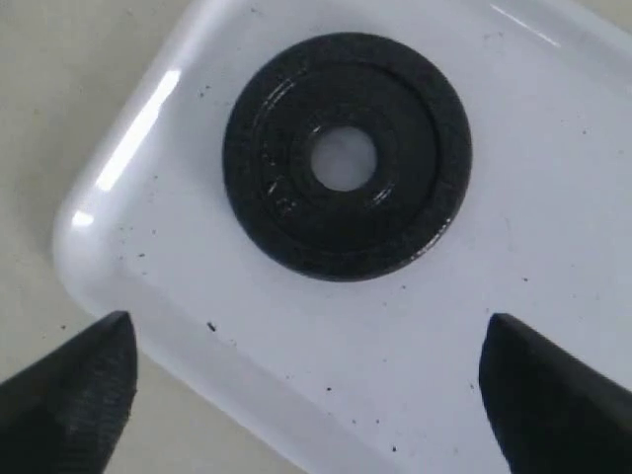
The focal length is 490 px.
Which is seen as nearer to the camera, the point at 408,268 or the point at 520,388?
the point at 520,388

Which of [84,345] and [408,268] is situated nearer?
[84,345]

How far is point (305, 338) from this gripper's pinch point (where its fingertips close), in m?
0.076

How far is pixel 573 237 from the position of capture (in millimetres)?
182

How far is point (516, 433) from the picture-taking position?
0.103 metres

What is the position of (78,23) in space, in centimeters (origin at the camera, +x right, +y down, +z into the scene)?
(-10.0, -8.2, 20.7)

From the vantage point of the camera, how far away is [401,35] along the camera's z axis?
0.189 m

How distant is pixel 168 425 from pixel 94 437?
0.370ft

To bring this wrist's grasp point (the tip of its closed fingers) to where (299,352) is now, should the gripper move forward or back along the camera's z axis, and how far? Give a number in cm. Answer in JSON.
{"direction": "forward", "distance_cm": 7.5}

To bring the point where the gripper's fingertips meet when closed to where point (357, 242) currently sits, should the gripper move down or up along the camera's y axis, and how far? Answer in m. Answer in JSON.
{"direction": "up", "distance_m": 0.023}

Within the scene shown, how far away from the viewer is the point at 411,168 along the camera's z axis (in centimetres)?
17.7

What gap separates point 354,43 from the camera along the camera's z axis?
0.177 m

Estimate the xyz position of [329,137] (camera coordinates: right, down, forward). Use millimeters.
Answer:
(6, -31, 189)

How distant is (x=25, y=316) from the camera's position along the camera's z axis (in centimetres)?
21.0

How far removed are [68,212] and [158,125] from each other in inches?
1.99

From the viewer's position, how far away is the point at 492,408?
11.3cm

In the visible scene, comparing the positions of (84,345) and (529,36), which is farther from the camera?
(529,36)

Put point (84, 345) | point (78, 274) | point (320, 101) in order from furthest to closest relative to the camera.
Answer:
point (78, 274), point (320, 101), point (84, 345)

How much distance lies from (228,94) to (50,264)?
0.104 meters

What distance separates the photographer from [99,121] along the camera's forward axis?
0.205 meters

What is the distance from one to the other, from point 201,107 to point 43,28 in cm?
7.9

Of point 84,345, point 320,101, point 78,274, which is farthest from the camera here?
point 78,274

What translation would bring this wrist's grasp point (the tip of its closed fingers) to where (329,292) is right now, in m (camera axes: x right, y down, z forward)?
(0.006, -0.002, 0.073)

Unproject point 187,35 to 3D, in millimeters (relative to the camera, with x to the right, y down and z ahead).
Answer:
(-51, -73, 198)

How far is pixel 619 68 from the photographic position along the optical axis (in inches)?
6.97

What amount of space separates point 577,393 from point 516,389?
21mm
